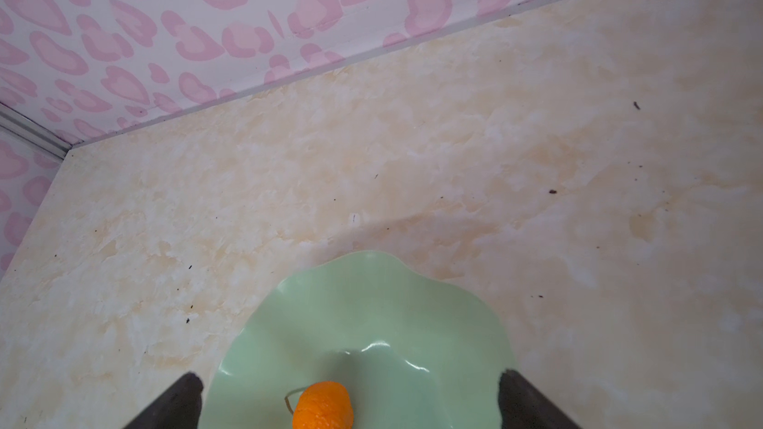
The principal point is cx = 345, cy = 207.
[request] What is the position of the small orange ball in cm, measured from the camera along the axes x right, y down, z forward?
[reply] [-1.5, 12.1, 20.0]
